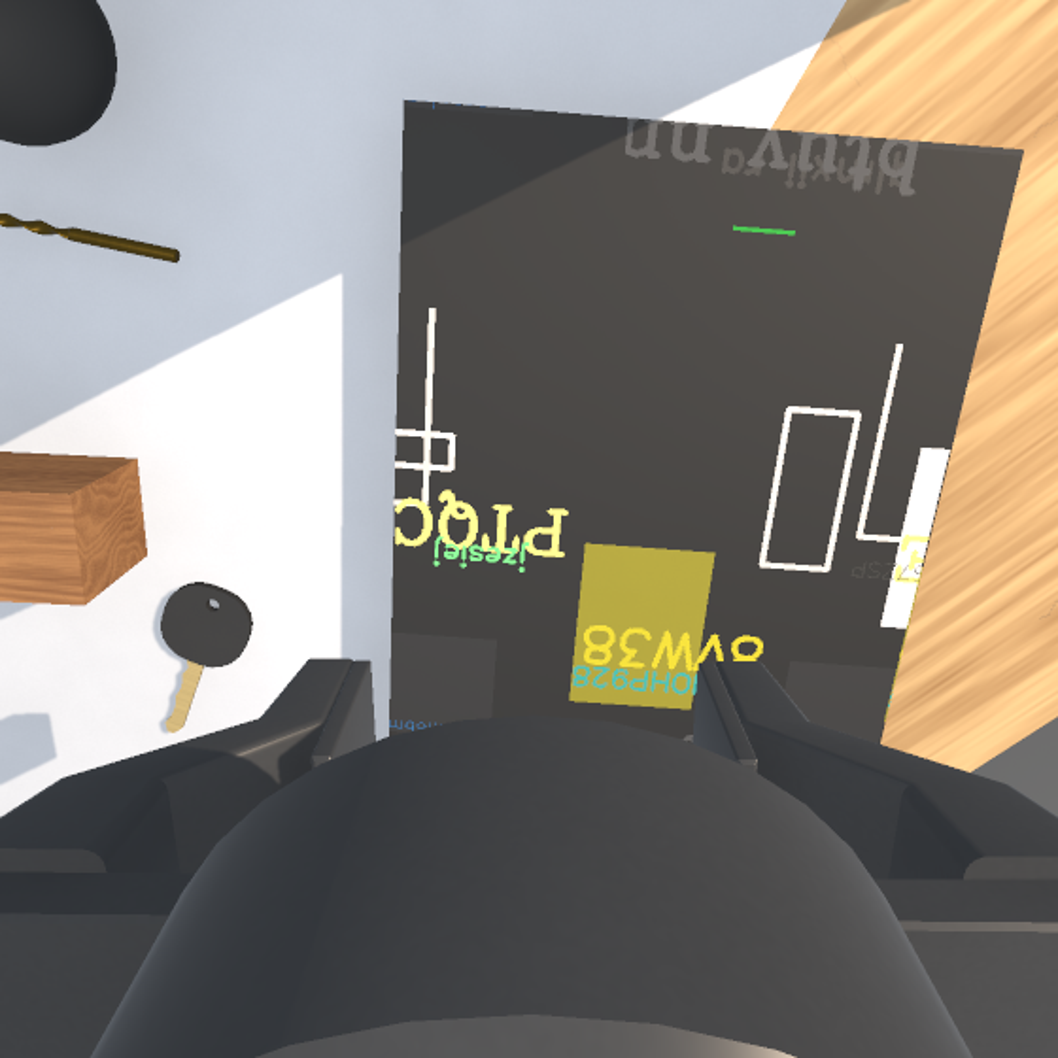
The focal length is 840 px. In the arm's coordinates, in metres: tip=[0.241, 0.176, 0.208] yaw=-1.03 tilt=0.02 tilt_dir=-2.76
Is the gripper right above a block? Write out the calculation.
Block: pixel (67, 526)
Going straight down, the gripper lands at: (536, 478)
Gap right in the picture ≈ -0.119 m
Gap up in the picture ≈ -0.006 m
Picture right, in the arm's axes = (cos(yaw), sin(yaw)) = (cos(-1.03), sin(-1.03)) = (0.515, -0.857)
Picture up, in the arm's axes = (-sin(yaw), cos(yaw)) = (0.857, 0.515)
Move = gap right × picture right + gap up × picture up = -0.119 × (0.515, -0.857) + (-0.006) × (0.857, 0.515) = (-0.066, 0.099) m
Goal = tip + move = (0.241, 0.176) + (-0.066, 0.099) = (0.175, 0.275) m
Length of the move = √((-0.066)² + 0.099²) = 0.119 m
Lined up (within 0.02 m)? 0.119 ≥ 0.02, so no
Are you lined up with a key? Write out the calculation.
Key: pixel (203, 635)
Going straight down, the gripper lands at: (536, 478)
Gap right in the picture ≈ -0.104 m
Gap up in the picture ≈ -0.054 m
Picture right, in the arm's axes = (cos(yaw), sin(yaw)) = (cos(-1.03), sin(-1.03)) = (0.515, -0.857)
Picture up, in the arm's axes = (-sin(yaw), cos(yaw)) = (0.857, 0.515)
Move = gap right × picture right + gap up × picture up = -0.104 × (0.515, -0.857) + (-0.054) × (0.857, 0.515) = (-0.100, 0.061) m
Goal = tip + move = (0.241, 0.176) + (-0.100, 0.061) = (0.141, 0.237) m
Length of the move = √((-0.100)² + 0.061²) = 0.117 m
Lined up (within 0.02 m)? 0.117 ≥ 0.02, so no
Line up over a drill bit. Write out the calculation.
Drill bit: pixel (95, 238)
Going straight down, the gripper lands at: (536, 478)
Gap right in the picture ≈ -0.118 m
Gap up in the picture ≈ 0.062 m
Picture right, in the arm's axes = (cos(yaw), sin(yaw)) = (cos(-1.03), sin(-1.03)) = (0.515, -0.857)
Picture up, in the arm's axes = (-sin(yaw), cos(yaw)) = (0.857, 0.515)
Move = gap right × picture right + gap up × picture up = -0.118 × (0.515, -0.857) + 0.062 × (0.857, 0.515) = (-0.008, 0.133) m
Goal = tip + move = (0.241, 0.176) + (-0.008, 0.133) = (0.233, 0.309) m
Length of the move = √((-0.008)² + 0.133²) = 0.133 m
Lined up to begin with (within 0.02 m)? 0.133 ≥ 0.02, so no
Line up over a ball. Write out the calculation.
Ball: pixel (53, 68)
Going straight down, the gripper lands at: (536, 478)
Gap right in the picture ≈ -0.106 m
Gap up in the picture ≈ 0.097 m
Picture right, in the arm's axes = (cos(yaw), sin(yaw)) = (cos(-1.03), sin(-1.03)) = (0.515, -0.857)
Picture up, in the arm's axes = (-sin(yaw), cos(yaw)) = (0.857, 0.515)
Move = gap right × picture right + gap up × picture up = -0.106 × (0.515, -0.857) + 0.097 × (0.857, 0.515) = (0.029, 0.141) m
Goal = tip + move = (0.241, 0.176) + (0.029, 0.141) = (0.270, 0.317) m
Length of the move = √(0.029² + 0.141²) = 0.144 m
Lined up to begin with (within 0.02 m)? 0.144 ≥ 0.02, so no
